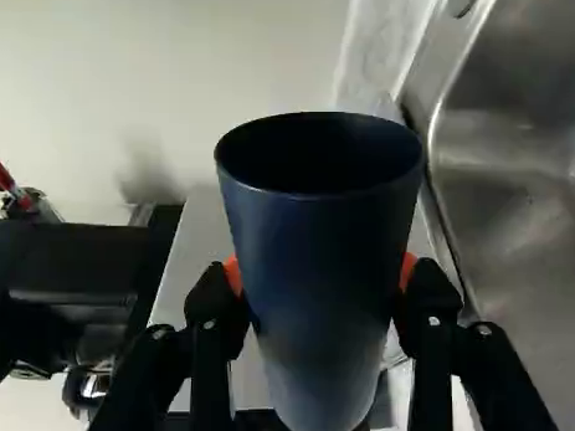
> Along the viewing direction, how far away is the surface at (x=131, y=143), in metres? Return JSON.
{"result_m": 0.585}
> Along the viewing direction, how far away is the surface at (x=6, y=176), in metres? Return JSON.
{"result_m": 0.516}
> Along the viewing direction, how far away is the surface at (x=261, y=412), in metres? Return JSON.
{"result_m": 0.372}
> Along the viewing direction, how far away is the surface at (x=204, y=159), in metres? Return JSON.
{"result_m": 0.610}
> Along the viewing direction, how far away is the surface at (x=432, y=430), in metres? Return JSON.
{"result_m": 0.087}
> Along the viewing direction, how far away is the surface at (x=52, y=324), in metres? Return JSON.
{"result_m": 0.547}
